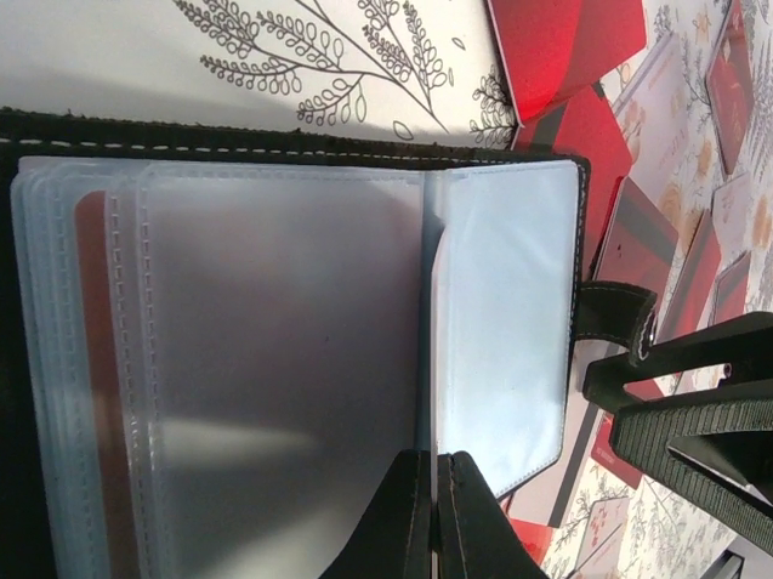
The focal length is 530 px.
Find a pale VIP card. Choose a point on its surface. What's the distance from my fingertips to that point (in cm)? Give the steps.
Where the fingertips would meet: at (436, 479), depth ≈ 9.5 cm
Pale VIP card: at (649, 109), depth ≈ 20.6 cm
Ahead = object depth − fingertip depth = 20.6 − 9.5 = 11.1 cm
Right of the fingertips ≈ 8.7 cm
Down from the fingertips ≈ -10.5 cm
Straight-line distance = √(ahead² + right² + down²) = √(11.1² + 8.7² + (-10.5)²) = 17.6 cm
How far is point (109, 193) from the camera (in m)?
0.064
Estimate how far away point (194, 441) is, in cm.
7.8
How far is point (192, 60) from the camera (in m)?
0.079
